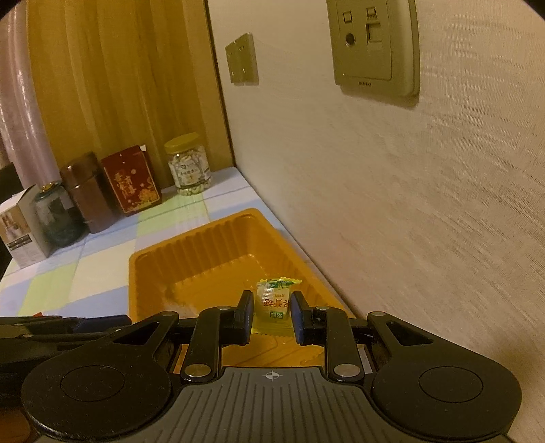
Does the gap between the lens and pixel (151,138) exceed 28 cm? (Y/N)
Y
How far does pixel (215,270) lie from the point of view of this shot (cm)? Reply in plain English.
Seen from the camera, pixel (215,270) lies at a depth of 39.3 cm.
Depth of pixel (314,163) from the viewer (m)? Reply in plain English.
The distance between the lens and pixel (314,163) is 0.285 m.
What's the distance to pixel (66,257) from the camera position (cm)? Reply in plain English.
Relative to the camera, pixel (66,257) sits at a depth of 49.3 cm.
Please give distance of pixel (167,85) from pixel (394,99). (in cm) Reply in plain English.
Between pixel (167,85) and pixel (394,99), the distance is 60.6 cm.
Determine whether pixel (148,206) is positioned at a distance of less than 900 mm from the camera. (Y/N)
Y
